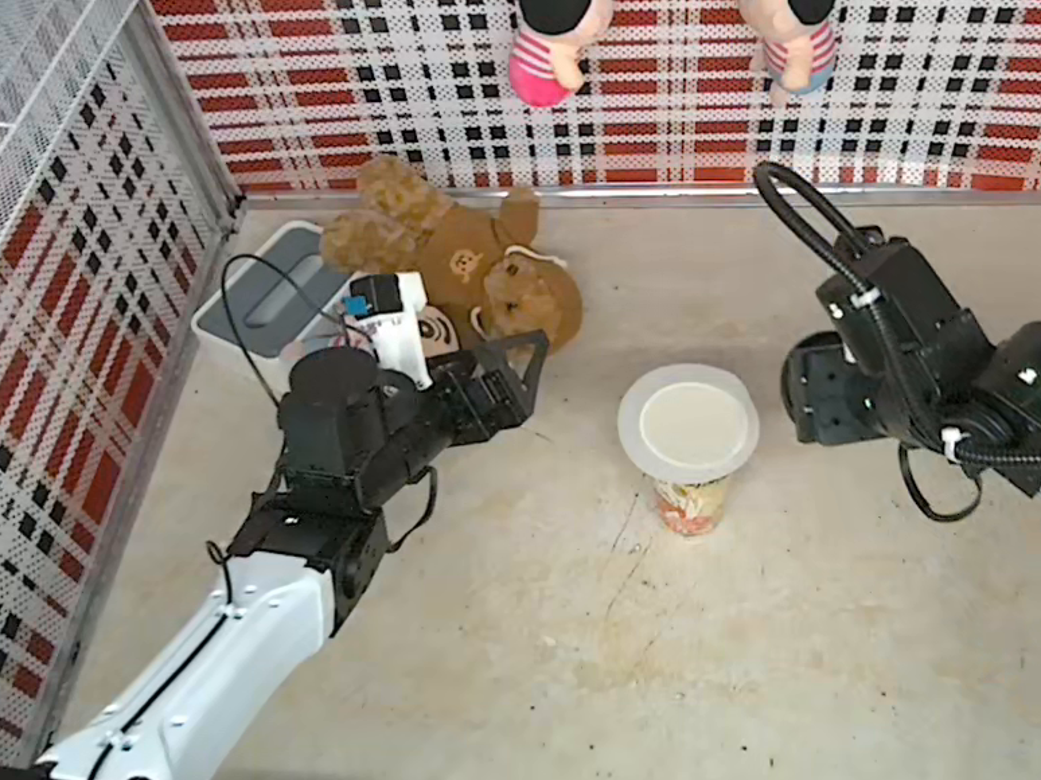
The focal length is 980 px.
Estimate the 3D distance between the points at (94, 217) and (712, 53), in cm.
68.3
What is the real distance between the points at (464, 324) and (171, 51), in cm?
45.5
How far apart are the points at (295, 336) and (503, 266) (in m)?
0.23
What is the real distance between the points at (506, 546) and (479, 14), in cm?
57.1
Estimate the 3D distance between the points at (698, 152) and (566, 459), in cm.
46.3
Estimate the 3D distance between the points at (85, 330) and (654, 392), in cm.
59.1
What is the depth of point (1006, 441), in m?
0.51
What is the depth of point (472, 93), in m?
1.18
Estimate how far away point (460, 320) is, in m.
1.05
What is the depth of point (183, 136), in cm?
115.4
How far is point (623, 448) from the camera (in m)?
0.82
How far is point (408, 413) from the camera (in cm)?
72.0
